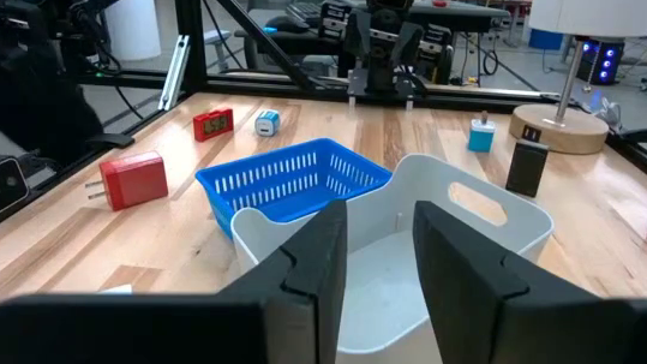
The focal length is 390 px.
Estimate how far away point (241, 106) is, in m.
0.701
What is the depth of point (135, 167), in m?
0.391
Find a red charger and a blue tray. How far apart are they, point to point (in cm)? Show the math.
Red charger: pixel (135, 183), depth ≈ 39.5 cm
Blue tray: pixel (287, 182), depth ≈ 42.0 cm
Gap in the image plane ≈ 15.3 cm
Depth gap = 42.0 - 39.5 = 2.5 cm
Distance = sqrt(gap in the image plane^2 + depth gap^2) = sqrt(15.3^2 + 2.5^2) = 15.5 cm
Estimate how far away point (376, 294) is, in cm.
30.7
